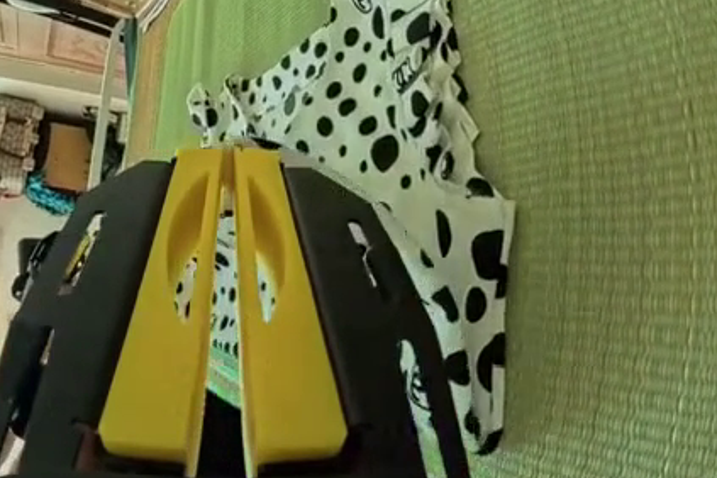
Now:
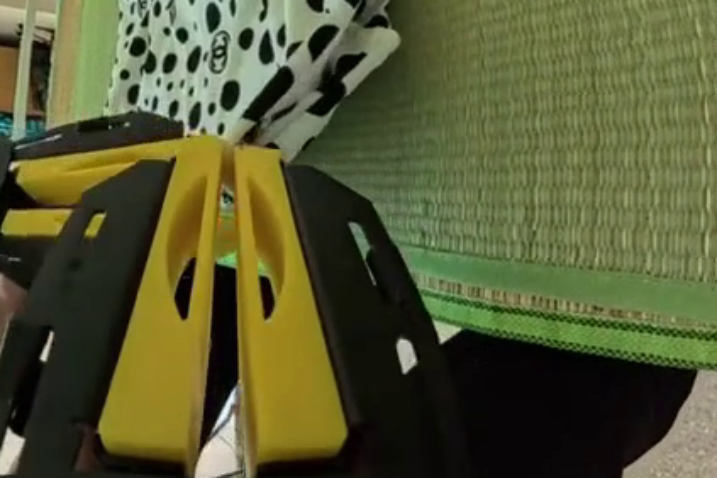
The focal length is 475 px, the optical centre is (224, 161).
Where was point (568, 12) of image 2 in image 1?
[592, 366]
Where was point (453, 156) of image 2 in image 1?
[486, 444]
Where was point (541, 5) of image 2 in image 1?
[573, 353]
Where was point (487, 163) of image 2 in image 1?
[509, 459]
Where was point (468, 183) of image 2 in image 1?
[493, 468]
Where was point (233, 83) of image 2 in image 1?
hidden
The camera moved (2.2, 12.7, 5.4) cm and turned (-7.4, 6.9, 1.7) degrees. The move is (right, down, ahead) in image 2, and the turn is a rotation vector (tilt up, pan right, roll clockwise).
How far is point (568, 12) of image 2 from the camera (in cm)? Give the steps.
In image 1: (592, 366)
Lens distortion: too large to triangulate
Depth by eye ≈ 15.3 cm
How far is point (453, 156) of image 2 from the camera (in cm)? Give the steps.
In image 1: (486, 444)
Lens distortion: too large to triangulate
Depth by eye ≈ 19.8 cm
